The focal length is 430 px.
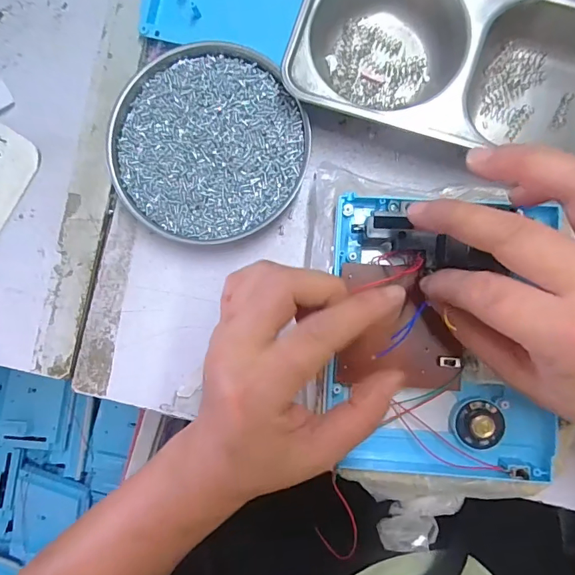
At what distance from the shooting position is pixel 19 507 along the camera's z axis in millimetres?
728

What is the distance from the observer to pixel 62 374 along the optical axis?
308 mm

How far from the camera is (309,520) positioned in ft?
1.15

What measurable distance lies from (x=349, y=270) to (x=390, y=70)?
15.3cm

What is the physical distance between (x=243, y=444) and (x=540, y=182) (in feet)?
0.56

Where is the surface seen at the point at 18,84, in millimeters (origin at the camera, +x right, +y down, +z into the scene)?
(-202, -152, 324)

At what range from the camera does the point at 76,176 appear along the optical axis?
0.31 m

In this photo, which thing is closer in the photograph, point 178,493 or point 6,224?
point 178,493

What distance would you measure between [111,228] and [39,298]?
72mm

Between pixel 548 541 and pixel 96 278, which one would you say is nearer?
pixel 96 278

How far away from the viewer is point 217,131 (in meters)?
0.30

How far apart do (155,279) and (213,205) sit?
6.9 centimetres

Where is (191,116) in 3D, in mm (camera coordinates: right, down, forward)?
(-68, -120, 303)

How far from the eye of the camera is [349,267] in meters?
0.26

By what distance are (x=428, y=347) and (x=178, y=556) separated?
188 millimetres

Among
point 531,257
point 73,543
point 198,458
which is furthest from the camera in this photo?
point 73,543

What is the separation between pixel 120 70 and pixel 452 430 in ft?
1.11

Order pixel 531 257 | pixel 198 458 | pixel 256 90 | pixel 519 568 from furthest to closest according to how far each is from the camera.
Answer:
pixel 519 568, pixel 256 90, pixel 198 458, pixel 531 257

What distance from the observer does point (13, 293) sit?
12.33 inches

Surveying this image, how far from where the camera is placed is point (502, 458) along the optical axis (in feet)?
0.85

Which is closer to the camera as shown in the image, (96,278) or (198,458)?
(198,458)

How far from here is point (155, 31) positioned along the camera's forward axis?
1.010ft

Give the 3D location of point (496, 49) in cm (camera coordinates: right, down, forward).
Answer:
(14.3, -16.3, 29.5)
